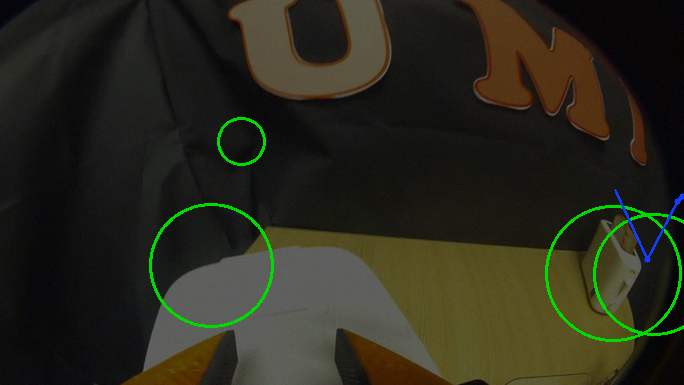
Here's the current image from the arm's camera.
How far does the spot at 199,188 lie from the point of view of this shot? Seen from the camera, the spot at 199,188 lies at a depth of 19.7 inches.
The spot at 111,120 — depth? The spot at 111,120 appears at a camera distance of 13.4 inches.
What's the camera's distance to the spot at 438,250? The spot at 438,250 appears at a camera distance of 16.1 inches.
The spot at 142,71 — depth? The distance from the camera to the spot at 142,71 is 15.3 inches.
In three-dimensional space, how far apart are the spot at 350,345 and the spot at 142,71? The actual distance between the spot at 350,345 and the spot at 142,71 is close to 26.2 inches.
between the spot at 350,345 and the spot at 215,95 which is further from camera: Checking the spot at 350,345 against the spot at 215,95, the farther from the camera turns out to be the spot at 215,95.
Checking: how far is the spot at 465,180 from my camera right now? The scene depth at the spot at 465,180 is 14.1 inches.
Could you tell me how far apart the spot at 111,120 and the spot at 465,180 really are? The segment joining the spot at 111,120 and the spot at 465,180 has a length of 25.4 inches.
